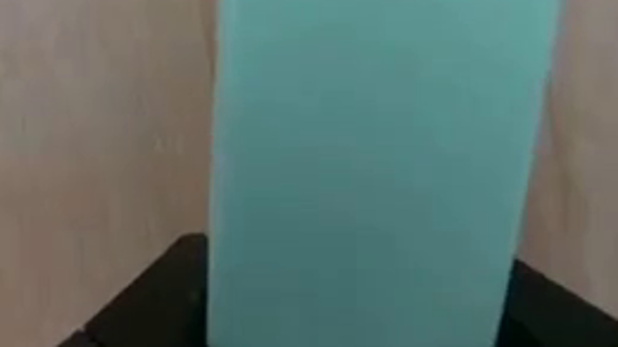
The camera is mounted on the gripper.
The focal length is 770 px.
depth offset pixel (583, 43) relative to pixel (345, 81):
0.04 m
greater camera distance (pixel (590, 169), pixel (238, 343)):
pixel (590, 169)
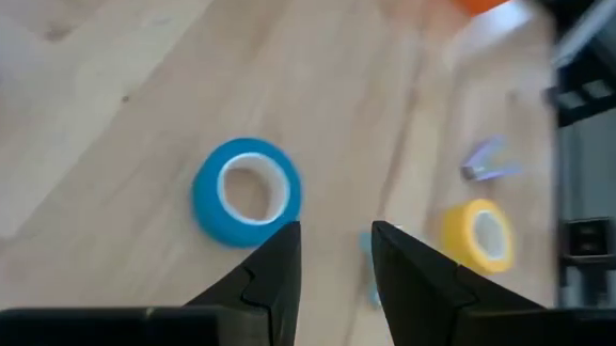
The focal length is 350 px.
depth offset pixel (535, 251) relative to pixel (369, 209):
0.09 m
greater camera distance (pixel (185, 159), pixel (554, 189)):
pixel (554, 189)
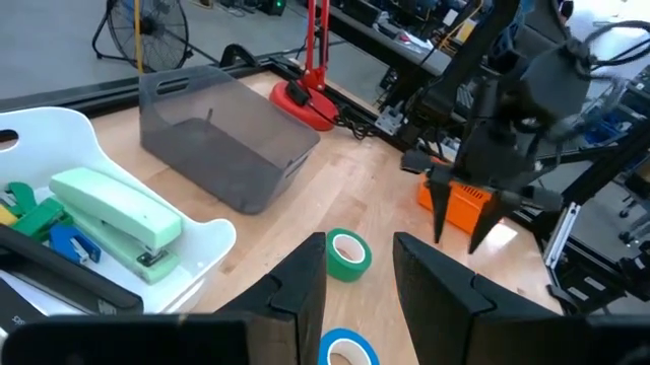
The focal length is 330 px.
greater camera distance (pixel (256, 42), pixel (613, 276)):
pixel (256, 42)
